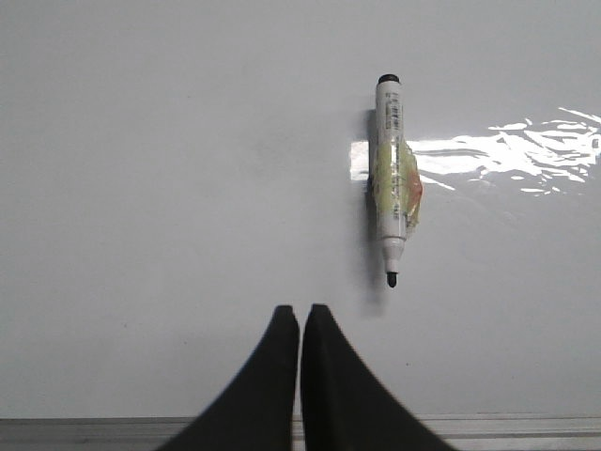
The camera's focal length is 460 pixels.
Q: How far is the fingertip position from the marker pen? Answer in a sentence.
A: Distance from the claw tips to the marker pen is estimated at 6.3 inches.
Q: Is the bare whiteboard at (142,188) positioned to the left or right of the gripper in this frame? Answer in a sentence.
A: Horizontally, the bare whiteboard is offset from the gripper to the left.
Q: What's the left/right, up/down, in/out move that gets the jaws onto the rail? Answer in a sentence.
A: Measured from the fingertips in the gripper frame, the rail lies 4.2 inches left, 5.0 inches down and 3.7 inches forward.
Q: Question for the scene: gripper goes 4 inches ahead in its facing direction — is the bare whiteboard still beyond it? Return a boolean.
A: true
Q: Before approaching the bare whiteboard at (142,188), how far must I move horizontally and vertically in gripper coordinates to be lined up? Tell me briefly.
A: Go 3.9 inches left and 0.8 inches down.
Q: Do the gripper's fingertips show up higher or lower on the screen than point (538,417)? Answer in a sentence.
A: The gripper's fingertips are higher in the 2D image.
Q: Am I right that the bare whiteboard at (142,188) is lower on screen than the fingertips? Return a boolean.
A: False.
